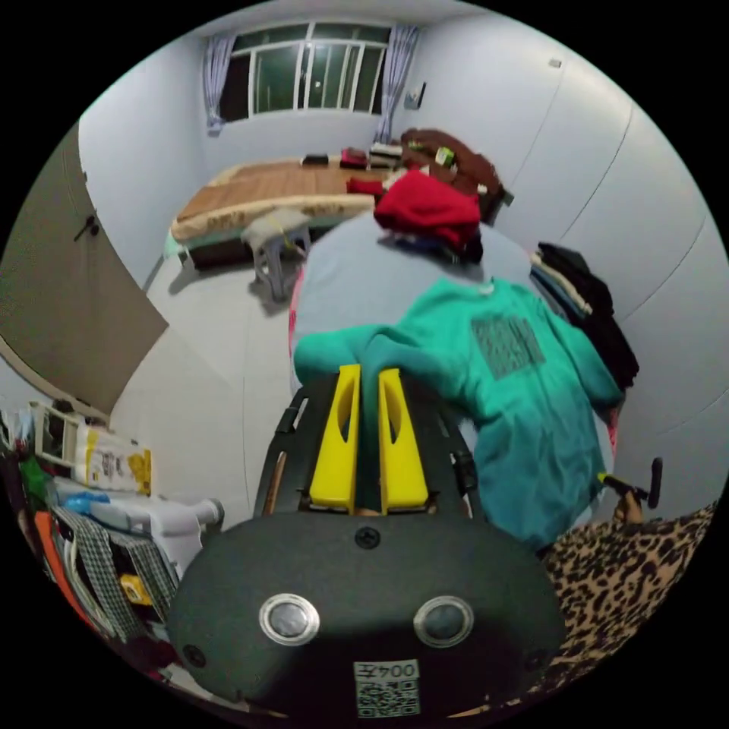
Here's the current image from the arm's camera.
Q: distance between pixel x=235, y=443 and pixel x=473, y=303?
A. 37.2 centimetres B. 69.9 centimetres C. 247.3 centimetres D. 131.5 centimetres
D. 131.5 centimetres

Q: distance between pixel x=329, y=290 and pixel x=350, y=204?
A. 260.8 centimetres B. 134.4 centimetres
B. 134.4 centimetres

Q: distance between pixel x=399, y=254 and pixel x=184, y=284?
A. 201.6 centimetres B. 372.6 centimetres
A. 201.6 centimetres

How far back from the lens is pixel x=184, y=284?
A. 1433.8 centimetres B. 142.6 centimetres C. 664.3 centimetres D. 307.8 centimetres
B. 142.6 centimetres

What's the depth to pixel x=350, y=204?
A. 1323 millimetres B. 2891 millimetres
A. 1323 millimetres

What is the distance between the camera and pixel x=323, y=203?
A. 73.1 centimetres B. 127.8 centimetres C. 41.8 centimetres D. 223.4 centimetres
B. 127.8 centimetres

